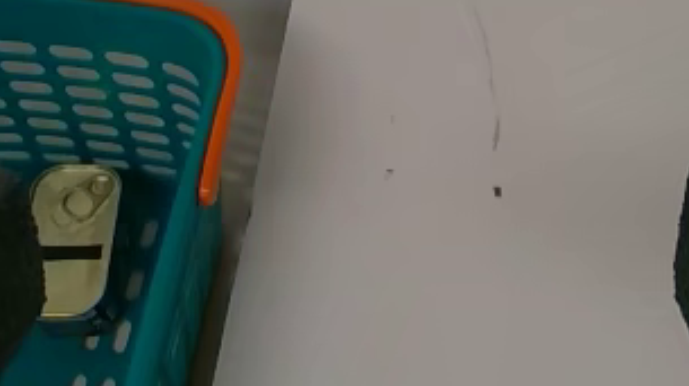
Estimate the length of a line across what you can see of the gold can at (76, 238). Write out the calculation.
True span ~ 9.9 cm
Edge pixels: (76, 165), (76, 319)
Apparent span = 319 - 165 = 154 px
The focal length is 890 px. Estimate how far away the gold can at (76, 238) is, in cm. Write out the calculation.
Distance from the camera = focal length * true span / apparent span = 890 * 9.9 / 154 = 57.2 cm
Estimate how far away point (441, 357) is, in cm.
42.3
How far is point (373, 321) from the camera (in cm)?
43.1
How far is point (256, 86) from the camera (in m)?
0.59
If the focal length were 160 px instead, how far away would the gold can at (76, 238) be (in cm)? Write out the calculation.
Distance from the camera = focal length * true span / apparent span = 160 * 9.9 / 154 = 10.3 cm
